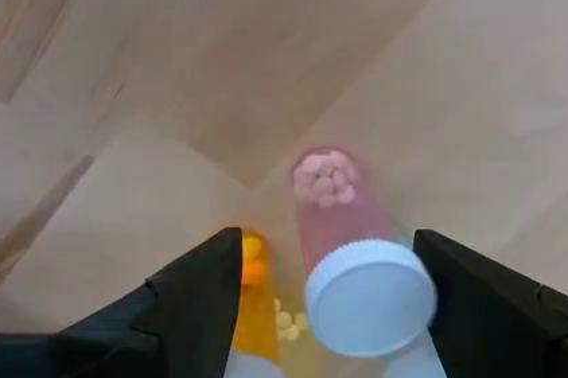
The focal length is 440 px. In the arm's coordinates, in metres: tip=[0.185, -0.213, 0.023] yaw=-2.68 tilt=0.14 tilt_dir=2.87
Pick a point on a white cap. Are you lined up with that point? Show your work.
White cap: at (370, 297)
Going straight down, the gripper lands at: (336, 250)
Gap right in the image ≈ 0.003 m
Gap up in the image ≈ 0.004 m
Image right, in the arm's axes = (cos(yaw), sin(yaw)) = (cos(-2.68), sin(-2.68)) = (-0.895, -0.445)
Image up, in the arm's axes = (-sin(yaw), cos(yaw)) = (0.445, -0.895)
Move = gap right · image right + gap up · image up = 0.003 · (-0.895, -0.445) + 0.004 · (0.445, -0.895) = (-0.001, -0.005) m
Target = tip + move = (0.185, -0.213) + (-0.001, -0.005) = (0.184, -0.218) m
Distance to move = √((-0.001)² + (-0.005)²) = 0.005 m
Lined up (within 0.02 m)? 0.005 < 0.02, so yes
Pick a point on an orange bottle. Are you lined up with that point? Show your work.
Orange bottle: at (253, 281)
Going straight down, the gripper lands at: (336, 250)
Gap right in the image ≈ -0.022 m
Gap up in the image ≈ -0.033 m
Image right, in the arm's axes = (cos(yaw), sin(yaw)) = (cos(-2.68), sin(-2.68)) = (-0.895, -0.445)
Image up, in the arm's axes = (-sin(yaw), cos(yaw)) = (0.445, -0.895)
Move = gap right · image right + gap up · image up = -0.022 · (-0.895, -0.445) + (-0.033) · (0.445, -0.895) = (0.005, 0.039) m
Target = tip + move = (0.185, -0.213) + (0.005, 0.039) = (0.190, -0.174) m
Distance to move = √(0.005² + 0.039²) = 0.039 m
Lined up (within 0.02 m)? 0.039 ≥ 0.02, so no
